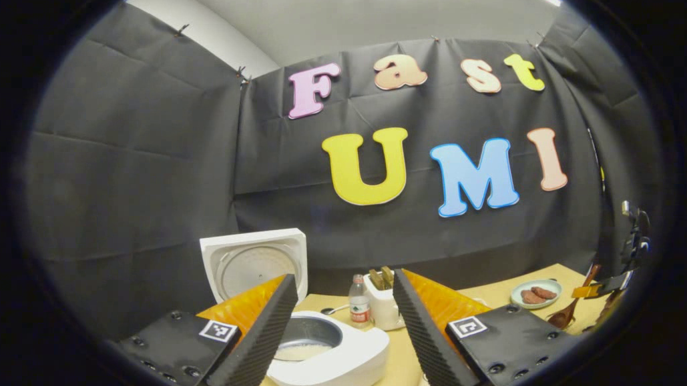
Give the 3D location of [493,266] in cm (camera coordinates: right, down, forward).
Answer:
(62.2, 35.8, 67.9)

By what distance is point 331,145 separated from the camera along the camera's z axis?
91.2 centimetres

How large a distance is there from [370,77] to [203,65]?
950 mm

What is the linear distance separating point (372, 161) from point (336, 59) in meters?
0.747

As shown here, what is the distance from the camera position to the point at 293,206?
94.6cm

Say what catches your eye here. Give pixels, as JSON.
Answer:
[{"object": "open rice cooker", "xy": [322, 356]}]

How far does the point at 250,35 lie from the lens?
1853 millimetres

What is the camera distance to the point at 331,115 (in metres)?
0.951

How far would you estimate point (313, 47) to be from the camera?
7.279 feet

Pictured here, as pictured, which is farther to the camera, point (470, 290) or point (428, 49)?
point (428, 49)

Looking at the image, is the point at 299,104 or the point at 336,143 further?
the point at 299,104

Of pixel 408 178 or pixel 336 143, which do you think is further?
pixel 336 143

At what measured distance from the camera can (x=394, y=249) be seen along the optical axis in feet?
2.645

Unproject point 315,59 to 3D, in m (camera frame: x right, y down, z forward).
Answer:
(-0.173, -0.927, 1.056)

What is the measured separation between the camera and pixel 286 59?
8.197 ft

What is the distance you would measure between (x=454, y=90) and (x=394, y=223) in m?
0.728

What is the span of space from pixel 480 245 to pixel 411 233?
11.77 inches

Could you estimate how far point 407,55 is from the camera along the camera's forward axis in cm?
84.5
